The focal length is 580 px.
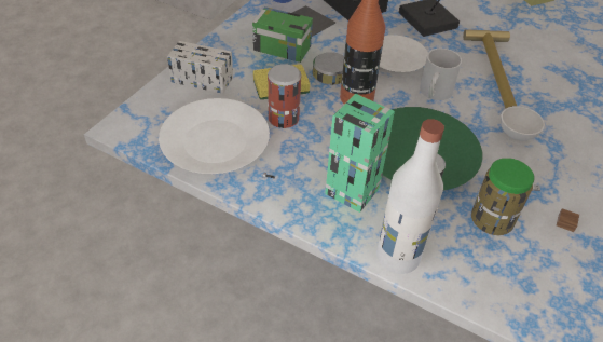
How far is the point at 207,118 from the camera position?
1213 millimetres

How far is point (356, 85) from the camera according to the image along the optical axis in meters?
1.215

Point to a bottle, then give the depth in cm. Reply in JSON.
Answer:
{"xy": [412, 204], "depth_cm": 84.5}

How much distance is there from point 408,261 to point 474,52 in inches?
27.17

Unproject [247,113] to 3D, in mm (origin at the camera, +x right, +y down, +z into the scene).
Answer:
(-113, -119, 1211)

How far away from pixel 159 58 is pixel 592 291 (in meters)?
2.103

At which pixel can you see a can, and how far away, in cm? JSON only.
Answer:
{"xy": [328, 68], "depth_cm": 129.7}

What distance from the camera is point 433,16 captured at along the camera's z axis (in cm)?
147.7

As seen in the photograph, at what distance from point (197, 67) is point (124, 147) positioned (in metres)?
0.234

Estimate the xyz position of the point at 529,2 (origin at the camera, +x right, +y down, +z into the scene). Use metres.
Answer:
(0.623, -0.461, 1.579)

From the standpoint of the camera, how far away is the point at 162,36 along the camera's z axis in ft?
8.920

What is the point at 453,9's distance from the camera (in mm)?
1553

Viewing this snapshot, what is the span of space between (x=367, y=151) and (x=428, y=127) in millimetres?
184

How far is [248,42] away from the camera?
141.4cm

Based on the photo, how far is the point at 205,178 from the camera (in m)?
1.106

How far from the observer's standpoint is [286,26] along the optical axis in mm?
1324

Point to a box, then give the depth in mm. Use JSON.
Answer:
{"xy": [357, 151], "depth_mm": 964}
